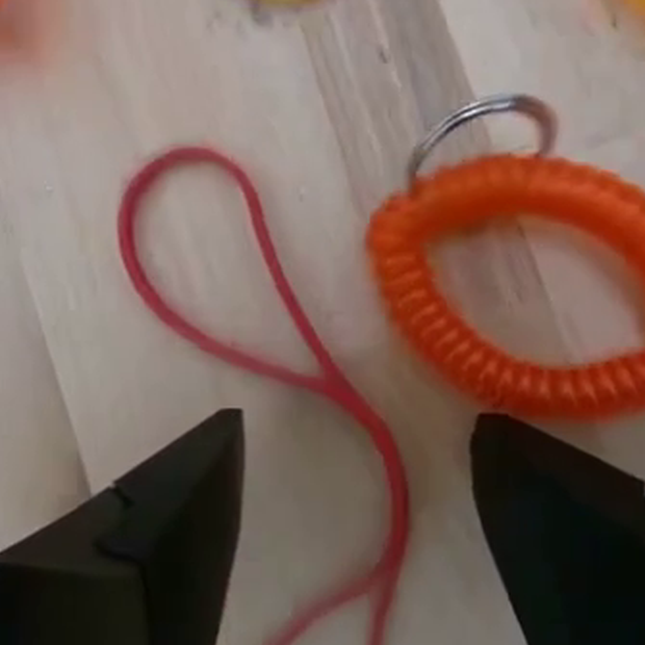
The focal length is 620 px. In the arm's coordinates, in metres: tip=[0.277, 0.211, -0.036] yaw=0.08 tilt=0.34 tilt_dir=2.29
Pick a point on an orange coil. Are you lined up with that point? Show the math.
Orange coil: pixel (505, 185)
Spot straight below the gripper: (358, 428)
Offset right in the image ≈ 0.023 m
Offset up in the image ≈ 0.042 m
Image right, in the arm's axes = (cos(yaw), sin(yaw)) = (cos(0.08), sin(0.08)) = (0.997, 0.080)
Image up, in the arm's axes = (-sin(yaw), cos(yaw)) = (-0.080, 0.997)
Move = offset right × image right + offset up × image up = 0.023 × (0.997, 0.080) + 0.042 × (-0.080, 0.997) = (0.020, 0.044) m
Target = tip + move = (0.277, 0.211) + (0.020, 0.044) = (0.297, 0.255) m
Length of the move = √(0.020² + 0.044²) = 0.048 m
Lined up (within 0.02 m)? 0.048 ≥ 0.02, so no
